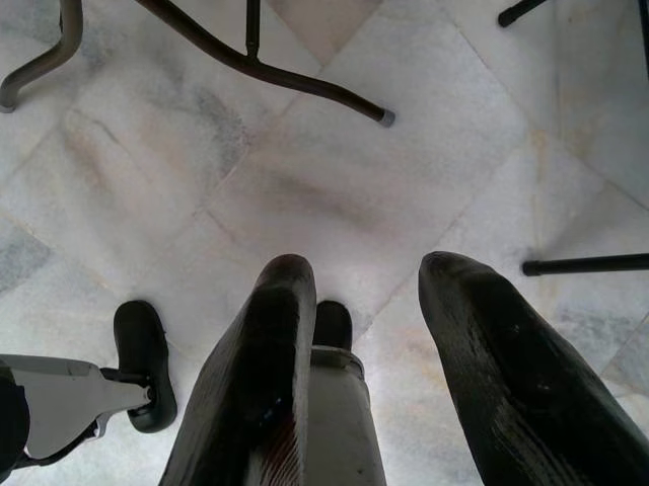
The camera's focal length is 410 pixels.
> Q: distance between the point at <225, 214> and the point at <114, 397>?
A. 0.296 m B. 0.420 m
A
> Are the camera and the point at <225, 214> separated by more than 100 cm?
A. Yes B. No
B
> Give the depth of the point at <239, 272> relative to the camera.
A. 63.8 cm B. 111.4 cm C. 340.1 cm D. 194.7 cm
A
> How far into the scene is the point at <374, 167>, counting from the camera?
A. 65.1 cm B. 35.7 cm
A
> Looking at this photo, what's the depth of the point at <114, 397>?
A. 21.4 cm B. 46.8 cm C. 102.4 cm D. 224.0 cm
B
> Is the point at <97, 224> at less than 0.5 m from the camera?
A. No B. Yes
A
